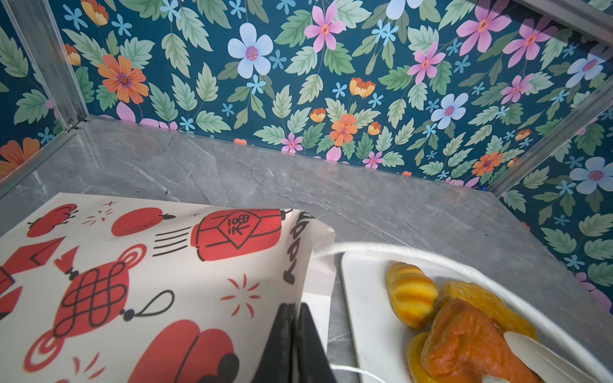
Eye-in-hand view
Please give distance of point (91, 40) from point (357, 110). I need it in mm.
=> 542
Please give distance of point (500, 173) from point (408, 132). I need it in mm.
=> 396
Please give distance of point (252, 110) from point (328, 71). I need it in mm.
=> 186
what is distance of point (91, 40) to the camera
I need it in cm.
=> 38.8
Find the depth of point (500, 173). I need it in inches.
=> 27.2
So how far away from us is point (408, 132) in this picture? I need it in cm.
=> 56.8
